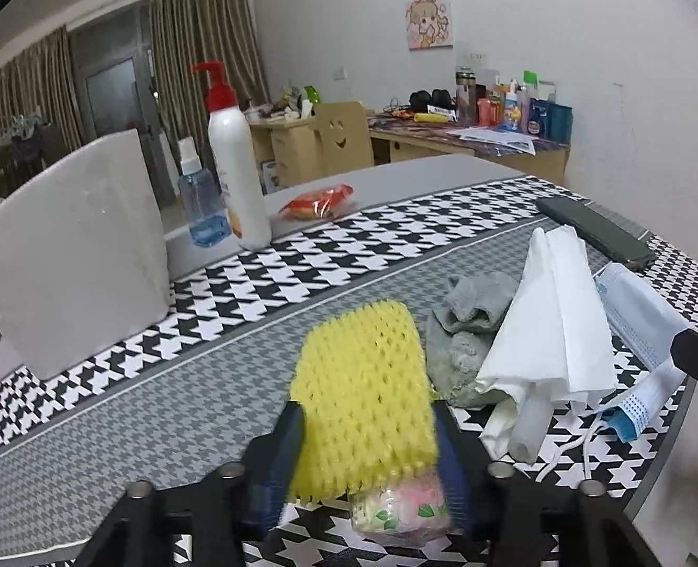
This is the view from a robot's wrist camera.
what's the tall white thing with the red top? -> It's a pump bottle.
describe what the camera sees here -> A black two-fingered gripper is at a yellow foam net on a table with a houndstooth-patterned cover, with bottles, cloths, a face mask and a phone-like dark object around it, and a cluttered desk in the background.
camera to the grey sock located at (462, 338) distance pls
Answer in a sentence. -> In camera coordinates, the grey sock located at (462, 338) has a depth of 16.4 centimetres.
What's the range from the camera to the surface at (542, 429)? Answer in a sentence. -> Relative to the camera, the surface at (542, 429) sits at a depth of 12.1 centimetres.
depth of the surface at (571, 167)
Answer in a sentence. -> The range from the camera to the surface at (571, 167) is 91.6 centimetres.
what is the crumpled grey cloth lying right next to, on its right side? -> a white cloth or tissue
